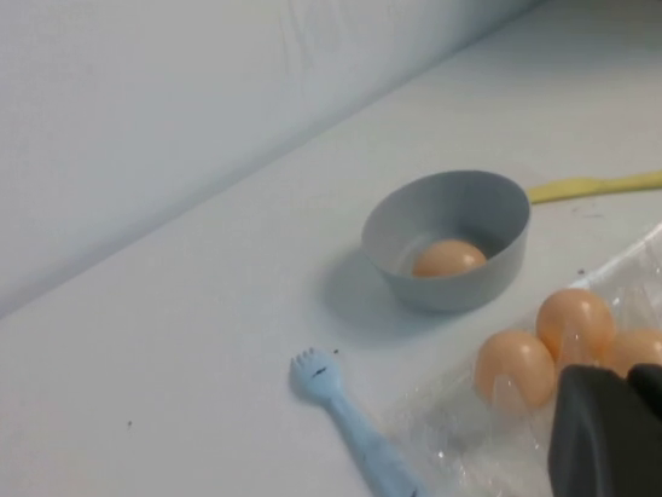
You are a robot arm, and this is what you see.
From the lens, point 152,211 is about 72.6 centimetres away.
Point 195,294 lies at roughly 63.7 centimetres from the camera.
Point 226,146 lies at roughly 73.5 centimetres from the camera.
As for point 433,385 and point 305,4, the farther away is point 305,4.
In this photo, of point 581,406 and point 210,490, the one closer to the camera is point 581,406.
